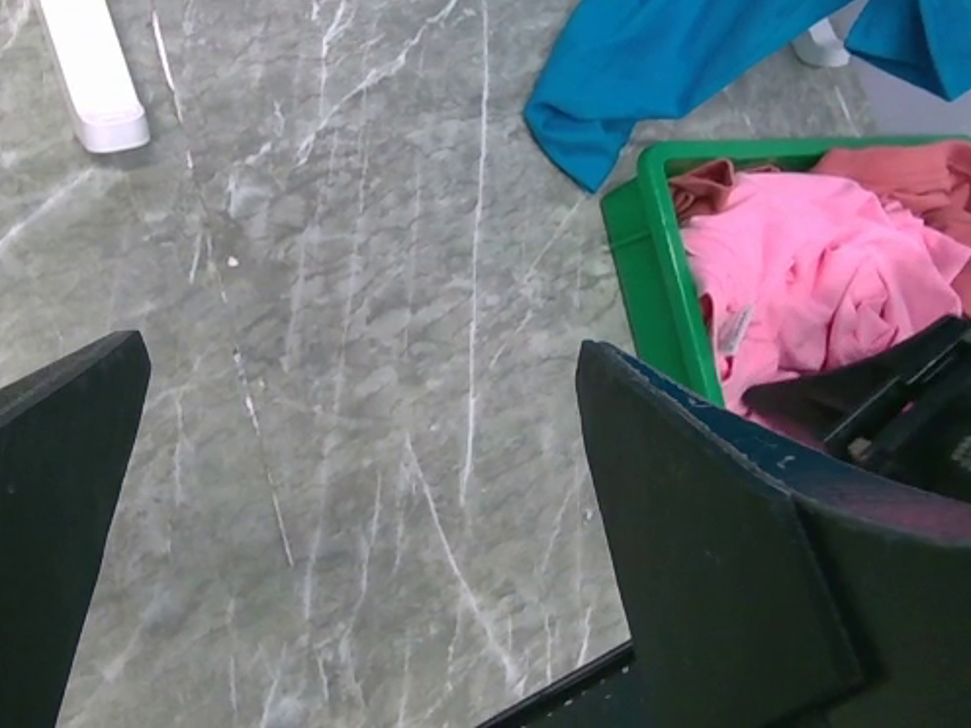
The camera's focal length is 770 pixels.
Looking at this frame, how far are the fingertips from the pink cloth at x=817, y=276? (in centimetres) About 43.3 cm.
